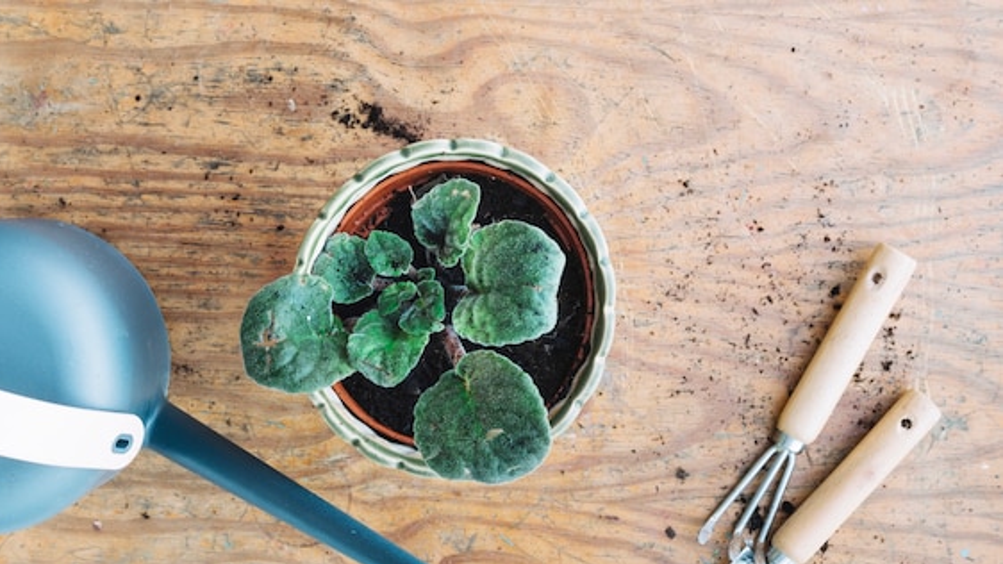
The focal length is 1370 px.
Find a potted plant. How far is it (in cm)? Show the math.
Location: (441, 311)
Edge pixels: (252, 375), (605, 257)
Size in pixels = √((605 - 252)² + (375 - 257)²) = 372 px
Real size ≈ 17.4 cm
Distance from the camera = focal length × real size / size in pixels = 1370 × 17.4 / 372 = 64.1 cm
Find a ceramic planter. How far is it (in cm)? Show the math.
Location: (561, 229)
Edge pixels: (386, 464), (522, 154)
Size in pixels = √((522 - 386)² + (464 - 154)²) = 339 px
Real size ≈ 17.2 cm
Distance from the camera = focal length × real size / size in pixels = 1370 × 17.2 / 339 = 69.5 cm
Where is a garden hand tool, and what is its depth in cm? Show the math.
Location: (818, 391)
Edge pixels: (729, 552), (900, 252)
Size in pixels = √((900 - 729)² + (552 - 252)²) = 345 px
Real size ≈ 20.1 cm
Distance from the camera = focal length × real size / size in pixels = 1370 × 20.1 / 345 = 79.8 cm
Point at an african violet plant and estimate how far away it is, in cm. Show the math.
Location: (413, 315)
Edge pixels: (263, 290), (530, 379)
Size in pixels = √((530 - 263)² + (379 - 290)²) = 281 px
Real size ≈ 12.8 cm
Distance from the camera = focal length × real size / size in pixels = 1370 × 12.8 / 281 = 62.4 cm
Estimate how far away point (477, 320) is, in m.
0.62
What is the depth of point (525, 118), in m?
0.81
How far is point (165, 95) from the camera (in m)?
0.82
